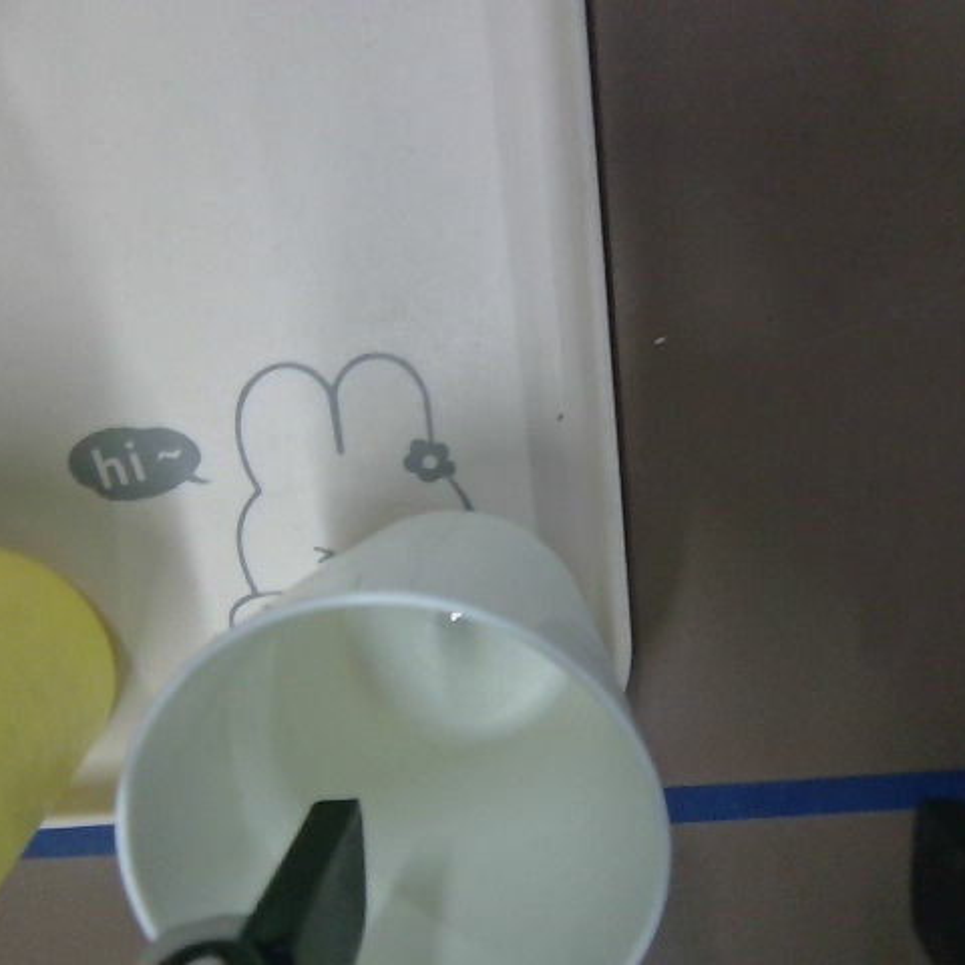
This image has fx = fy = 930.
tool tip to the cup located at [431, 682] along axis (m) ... 0.054
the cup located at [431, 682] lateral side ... left
